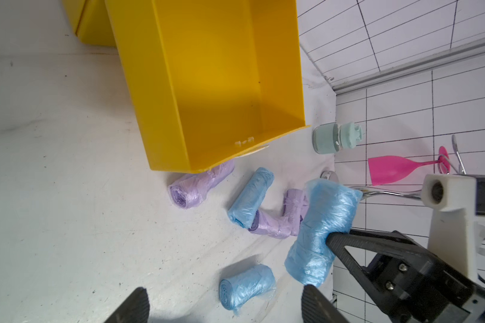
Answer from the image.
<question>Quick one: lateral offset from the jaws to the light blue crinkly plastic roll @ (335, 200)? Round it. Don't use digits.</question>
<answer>Right: twelve centimetres</answer>
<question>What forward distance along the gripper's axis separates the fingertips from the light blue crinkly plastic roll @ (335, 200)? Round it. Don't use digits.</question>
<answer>Twelve centimetres</answer>
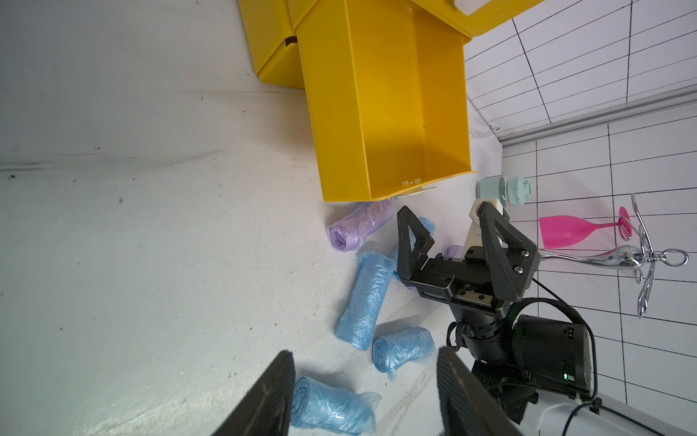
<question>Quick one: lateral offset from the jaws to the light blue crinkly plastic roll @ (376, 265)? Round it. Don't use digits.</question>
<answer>Right: two centimetres</answer>
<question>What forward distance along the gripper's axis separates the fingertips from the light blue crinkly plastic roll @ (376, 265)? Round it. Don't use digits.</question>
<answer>Twenty centimetres</answer>
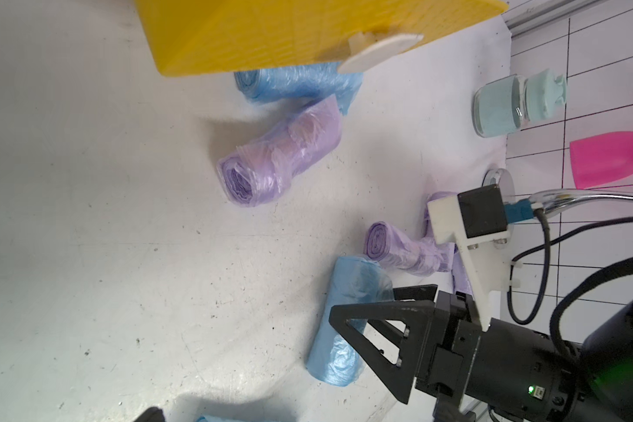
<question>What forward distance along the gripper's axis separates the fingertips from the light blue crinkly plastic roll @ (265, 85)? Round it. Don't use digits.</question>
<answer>Sixteen centimetres</answer>
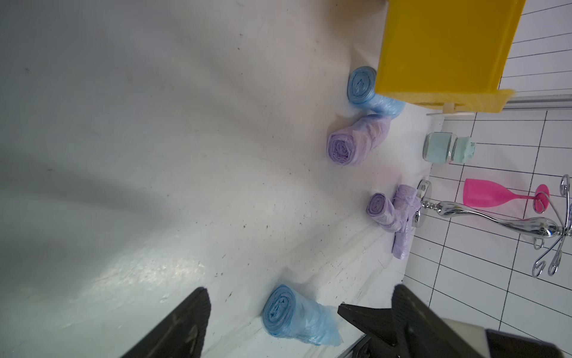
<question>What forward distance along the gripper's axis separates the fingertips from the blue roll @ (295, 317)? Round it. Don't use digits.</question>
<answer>Five centimetres</answer>
